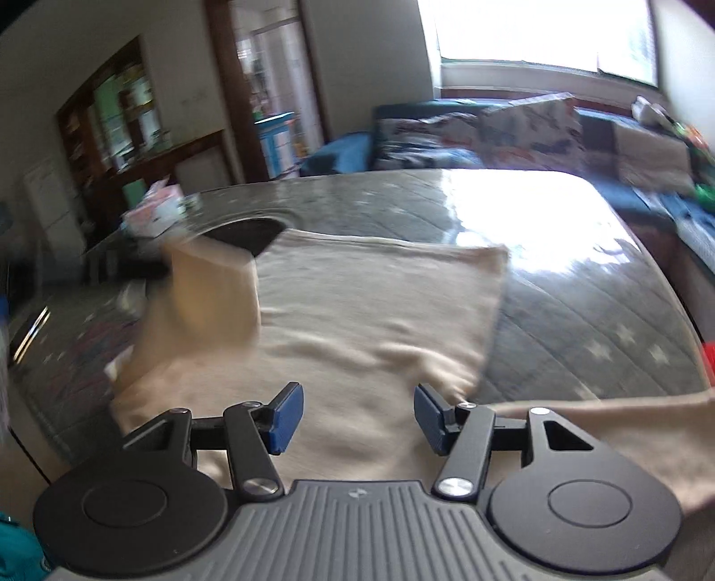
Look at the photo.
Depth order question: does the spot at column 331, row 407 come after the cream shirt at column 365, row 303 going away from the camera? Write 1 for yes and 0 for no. 0
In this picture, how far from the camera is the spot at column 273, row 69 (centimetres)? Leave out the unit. 349.2
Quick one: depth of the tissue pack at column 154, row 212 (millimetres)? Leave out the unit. 587
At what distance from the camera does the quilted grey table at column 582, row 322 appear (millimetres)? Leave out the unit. 237
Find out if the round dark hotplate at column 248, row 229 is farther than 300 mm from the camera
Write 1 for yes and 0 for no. 1
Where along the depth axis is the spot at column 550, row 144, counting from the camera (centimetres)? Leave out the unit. 150.4
